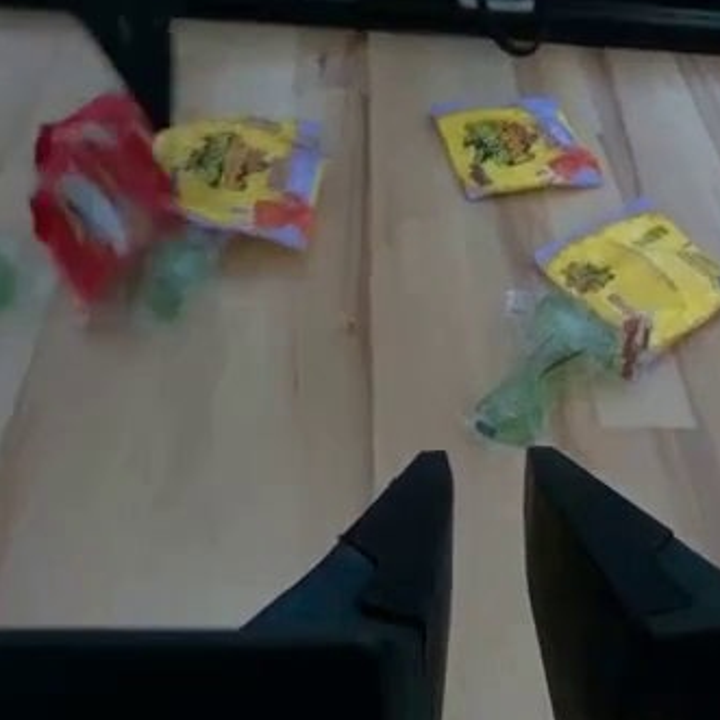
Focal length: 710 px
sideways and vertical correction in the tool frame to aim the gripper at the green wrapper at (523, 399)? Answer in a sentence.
It's 37 mm right and 60 mm down.
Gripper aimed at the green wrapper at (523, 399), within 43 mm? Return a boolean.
false
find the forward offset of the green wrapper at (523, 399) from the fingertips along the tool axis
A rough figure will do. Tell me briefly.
Approx. 166 mm.
